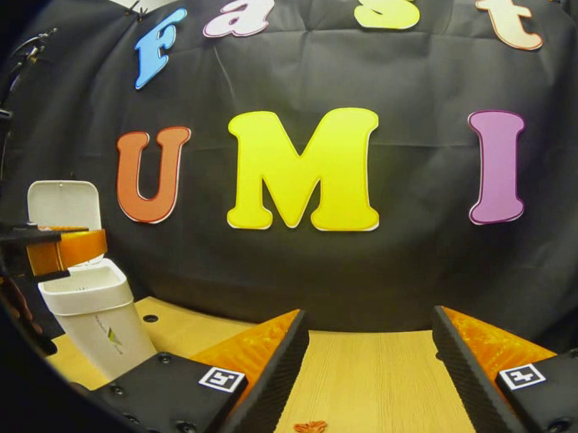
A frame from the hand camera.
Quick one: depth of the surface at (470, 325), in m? 0.102 meters
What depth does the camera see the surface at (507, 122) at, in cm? 43.3 centimeters
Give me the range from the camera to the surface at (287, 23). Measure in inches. 23.9 inches
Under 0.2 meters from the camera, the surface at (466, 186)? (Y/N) N
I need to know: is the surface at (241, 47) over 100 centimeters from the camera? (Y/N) N
